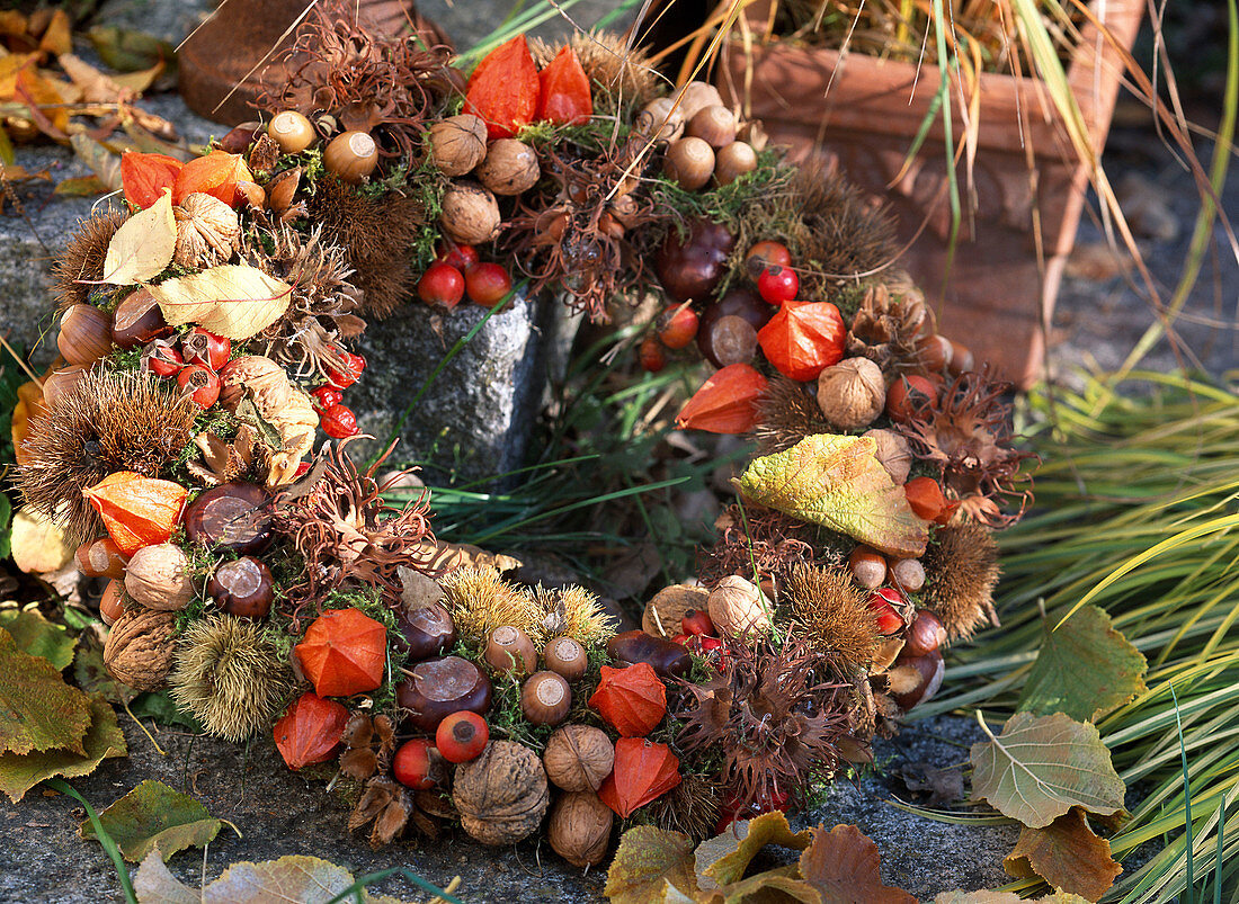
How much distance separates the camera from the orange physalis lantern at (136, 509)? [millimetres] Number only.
538

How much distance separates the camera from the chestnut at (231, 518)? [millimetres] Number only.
548

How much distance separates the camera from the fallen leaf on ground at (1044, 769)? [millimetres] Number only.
587

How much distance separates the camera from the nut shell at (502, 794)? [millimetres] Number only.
526

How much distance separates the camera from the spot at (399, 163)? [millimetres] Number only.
627

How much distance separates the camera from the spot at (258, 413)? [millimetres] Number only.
570

